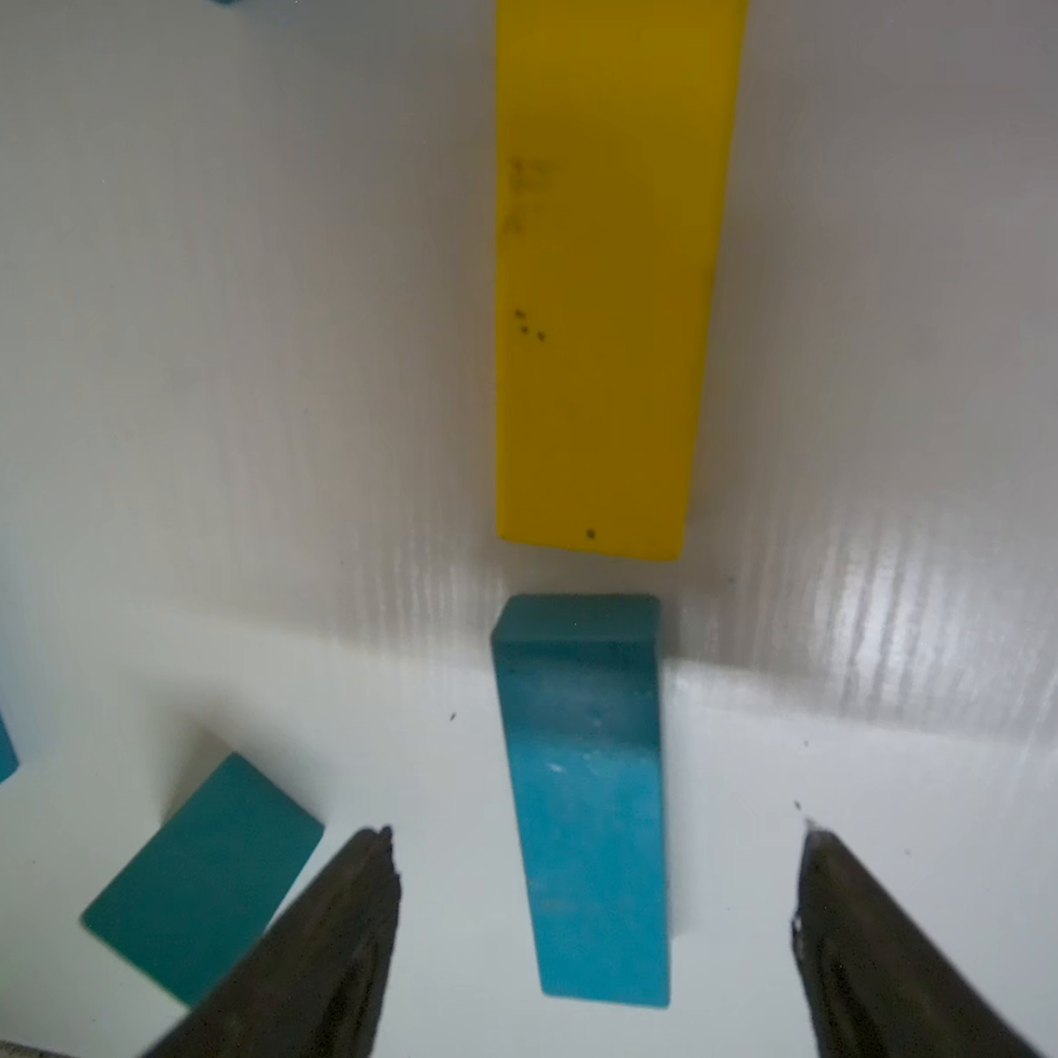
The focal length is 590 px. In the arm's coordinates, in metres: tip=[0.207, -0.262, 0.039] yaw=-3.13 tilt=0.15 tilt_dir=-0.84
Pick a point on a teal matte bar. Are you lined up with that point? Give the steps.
Teal matte bar: pixel (590, 804)
Spot straight below the gripper: (603, 789)
Error right in the image ≈ -0.003 m
Error up in the image ≈ -0.004 m
Image right, in the arm's axes = (cos(yaw), sin(yaw)) = (cos(-3.13), sin(-3.13)) = (-1.000, -0.012)
Image up, in the arm's axes = (-sin(yaw), cos(yaw)) = (0.012, -1.000)
Move = error right × image right + error up × image up = -0.003 × (-1.000, -0.012) + (-0.004) × (0.012, -1.000) = (0.003, 0.004) m
New position = tip + move = (0.207, -0.262) + (0.003, 0.004) = (0.210, -0.258) m
Distance to move = √(0.003² + 0.004²) = 0.005 m
Lined up (within 0.02 m)? 0.005 < 0.02, so yes
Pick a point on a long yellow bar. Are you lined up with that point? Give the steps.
Long yellow bar: pixel (603, 275)
Spot straight below the gripper: (603, 789)
Error right in the image ≈ 0.000 m
Error up in the image ≈ 0.082 m
Image right, in the arm's axes = (cos(yaw), sin(yaw)) = (cos(-3.13), sin(-3.13)) = (-1.000, -0.012)
Image up, in the arm's axes = (-sin(yaw), cos(yaw)) = (0.012, -1.000)
Move = error right × image right + error up × image up = 0.000 × (-1.000, -0.012) + 0.082 × (0.012, -1.000) = (0.001, -0.082) m
New position = tip + move = (0.207, -0.262) + (0.001, -0.082) = (0.208, -0.344) m
Distance to move = √(0.001² + (-0.082)²) = 0.082 m
Lined up (within 0.02 m)? 0.082 ≥ 0.02, so no
